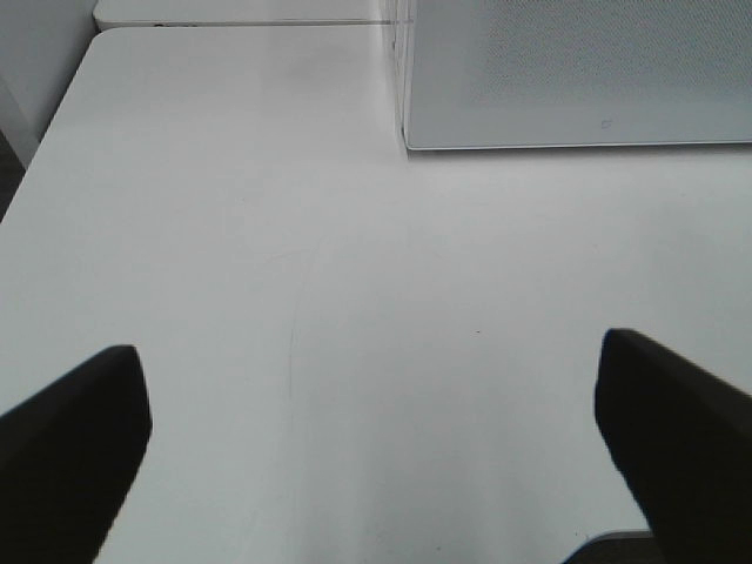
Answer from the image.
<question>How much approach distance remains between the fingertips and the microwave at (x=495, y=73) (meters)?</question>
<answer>0.384 meters</answer>
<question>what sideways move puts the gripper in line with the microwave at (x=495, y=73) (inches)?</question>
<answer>4.0 inches to the right</answer>
